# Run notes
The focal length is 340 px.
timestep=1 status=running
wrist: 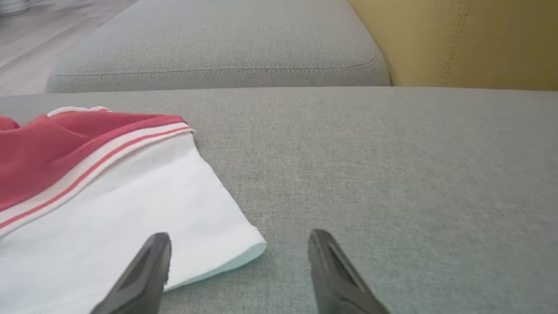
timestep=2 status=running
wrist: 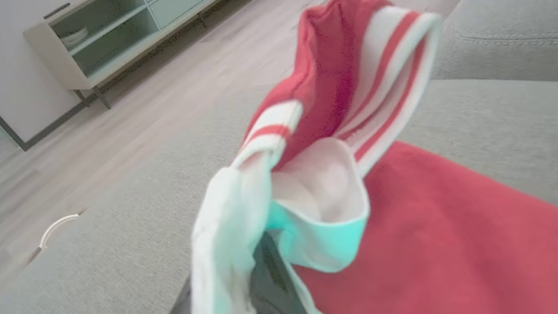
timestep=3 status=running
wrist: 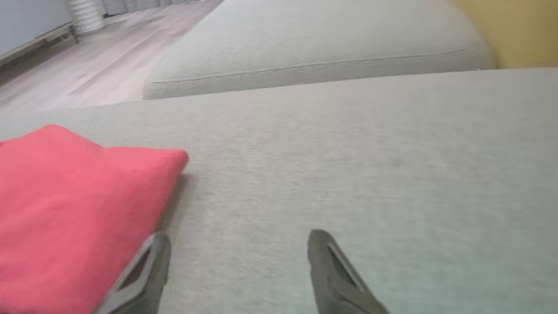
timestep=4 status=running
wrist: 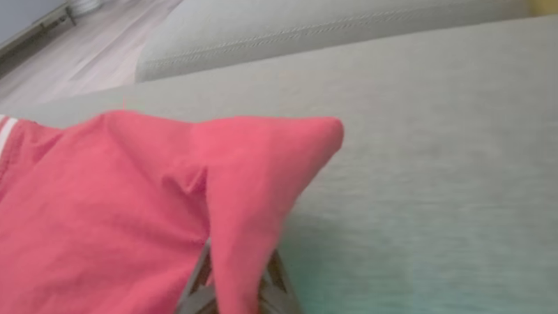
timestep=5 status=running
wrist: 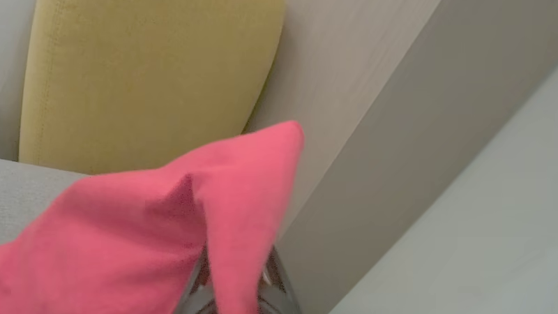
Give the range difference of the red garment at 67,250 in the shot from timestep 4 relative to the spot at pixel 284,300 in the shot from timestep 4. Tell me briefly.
5.1 centimetres, approximately.
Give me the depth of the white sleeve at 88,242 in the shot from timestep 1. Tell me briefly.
The depth is 15.1 centimetres.
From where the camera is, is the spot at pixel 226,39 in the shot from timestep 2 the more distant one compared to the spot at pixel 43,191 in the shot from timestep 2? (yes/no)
yes
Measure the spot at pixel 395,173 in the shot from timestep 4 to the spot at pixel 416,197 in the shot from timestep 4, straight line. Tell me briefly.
The distance is about 1.6 centimetres.
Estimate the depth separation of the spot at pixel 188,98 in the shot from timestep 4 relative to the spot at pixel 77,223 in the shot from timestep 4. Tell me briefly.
13.9 centimetres, approximately.
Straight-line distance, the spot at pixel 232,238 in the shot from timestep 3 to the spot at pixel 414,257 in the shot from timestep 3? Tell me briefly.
Close to 8.4 centimetres.
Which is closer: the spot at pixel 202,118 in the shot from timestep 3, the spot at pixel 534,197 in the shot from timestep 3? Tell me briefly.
The spot at pixel 534,197 in the shot from timestep 3, I think.
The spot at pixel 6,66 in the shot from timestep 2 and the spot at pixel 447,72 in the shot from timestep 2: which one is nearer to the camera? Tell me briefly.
The spot at pixel 447,72 in the shot from timestep 2 is nearer the lens.
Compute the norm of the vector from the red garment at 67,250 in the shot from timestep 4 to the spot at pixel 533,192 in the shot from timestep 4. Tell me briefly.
The distance is about 17.7 centimetres.
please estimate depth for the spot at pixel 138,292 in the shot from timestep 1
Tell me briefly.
It's 7.5 centimetres away.
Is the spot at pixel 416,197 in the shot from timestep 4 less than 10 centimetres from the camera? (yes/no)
no
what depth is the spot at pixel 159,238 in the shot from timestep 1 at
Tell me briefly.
It's 9.5 centimetres away.
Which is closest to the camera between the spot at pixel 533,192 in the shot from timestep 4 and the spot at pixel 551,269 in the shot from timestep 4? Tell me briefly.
I'd say the spot at pixel 551,269 in the shot from timestep 4.
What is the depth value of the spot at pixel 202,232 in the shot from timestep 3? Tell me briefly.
Looks like 17.7 centimetres.
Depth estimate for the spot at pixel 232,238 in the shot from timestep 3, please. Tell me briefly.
Roughly 17.1 centimetres from the viewpoint.
